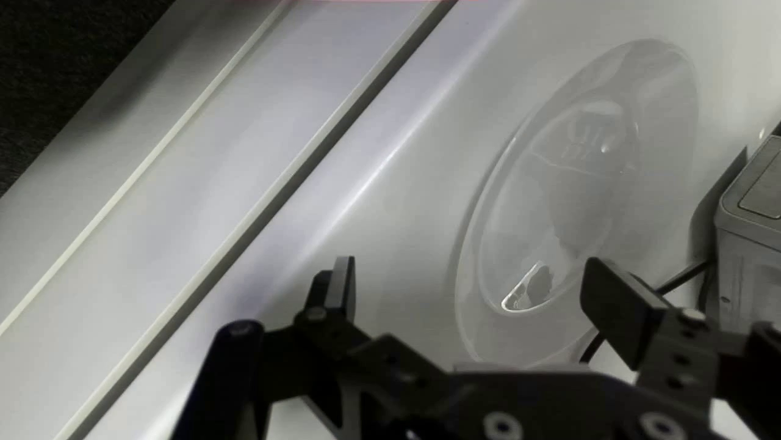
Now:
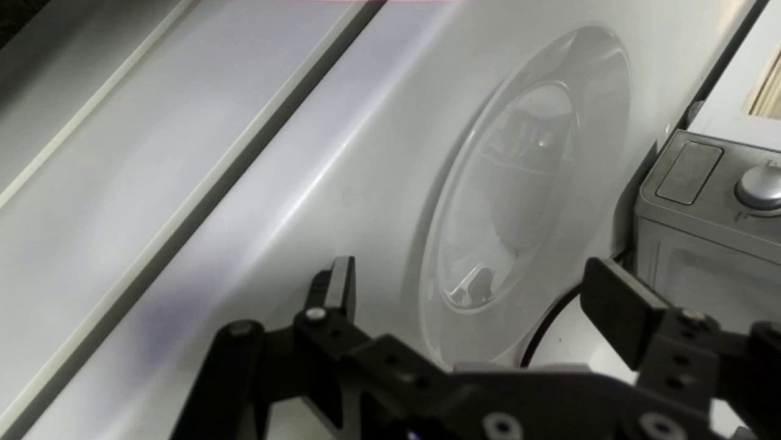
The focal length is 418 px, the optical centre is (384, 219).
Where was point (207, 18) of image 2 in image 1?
[287, 34]
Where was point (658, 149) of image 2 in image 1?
[748, 156]
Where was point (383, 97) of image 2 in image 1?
[425, 116]
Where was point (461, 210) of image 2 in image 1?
[503, 217]
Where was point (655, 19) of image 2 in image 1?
[738, 20]
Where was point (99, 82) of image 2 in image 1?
[199, 90]
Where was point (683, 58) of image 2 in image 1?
[779, 58]
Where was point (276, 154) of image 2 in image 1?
[332, 163]
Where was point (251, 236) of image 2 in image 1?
[306, 233]
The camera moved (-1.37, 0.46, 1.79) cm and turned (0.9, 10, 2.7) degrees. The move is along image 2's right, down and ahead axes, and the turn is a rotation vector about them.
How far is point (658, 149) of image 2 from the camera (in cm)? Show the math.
In image 1: (748, 156)
Lens distortion: small
Corrected for the turn = (748, 156) rotated by (-0.9, -10, -2.7) degrees = (632, 156)
Disparity in x = 632 - 658 = -26 px
Pixels from centre = 632 - 384 = 248 px
Depth = (focal length × move right - pixels from centre × move ahead) / disparity = (418 × (-1.37) - 248 × 1.79) / (-26) = (-572.66 - 443.92) / (-26) = -1016.58 / (-26) = 39.1 cm
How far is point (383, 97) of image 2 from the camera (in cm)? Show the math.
In image 1: (425, 116)
Lens distortion: small
Corrected for the turn = (425, 116) rotated by (-0.9, -10, -2.7) degrees = (347, 123)
Disparity in x = 347 - 383 = -36 px
Pixels from centre = 347 - 384 = -37 px
Depth = (focal length × move right - pixels from centre × move ahead) / disparity = (418 × (-1.37) - (-37) × 1.79) / (-36) = (-572.66 - (-66.23)) / (-36) = -506.43 / (-36) = 14.1 cm
